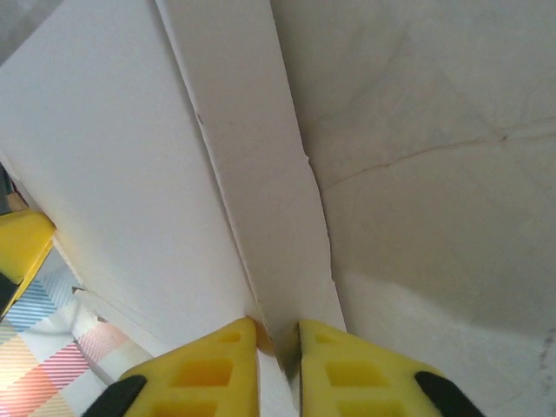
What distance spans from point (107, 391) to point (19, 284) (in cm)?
17.3

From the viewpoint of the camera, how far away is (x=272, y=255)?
8.5cm

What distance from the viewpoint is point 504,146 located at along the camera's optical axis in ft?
0.200

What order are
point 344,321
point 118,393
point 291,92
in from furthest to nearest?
point 344,321 > point 291,92 > point 118,393

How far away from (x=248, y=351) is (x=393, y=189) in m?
0.049

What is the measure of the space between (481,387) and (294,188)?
2.84 inches

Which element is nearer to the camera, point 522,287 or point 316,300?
point 522,287

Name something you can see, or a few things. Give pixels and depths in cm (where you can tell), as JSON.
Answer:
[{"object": "table", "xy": [434, 175], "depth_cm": 7.1}, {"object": "broad panel", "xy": [104, 156]}]

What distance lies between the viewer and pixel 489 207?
67 mm

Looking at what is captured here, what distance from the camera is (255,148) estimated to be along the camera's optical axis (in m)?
0.077

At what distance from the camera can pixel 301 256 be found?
9.2 cm

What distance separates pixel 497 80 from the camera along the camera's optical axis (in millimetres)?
57

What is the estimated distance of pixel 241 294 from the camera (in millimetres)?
88

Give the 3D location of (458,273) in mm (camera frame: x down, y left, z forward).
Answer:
(15, -43, 78)

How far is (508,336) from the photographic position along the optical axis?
0.077 metres

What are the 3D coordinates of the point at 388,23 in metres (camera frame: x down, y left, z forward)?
(-0.035, -0.022, 0.064)

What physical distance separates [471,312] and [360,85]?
0.059m

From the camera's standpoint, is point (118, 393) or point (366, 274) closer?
point (118, 393)
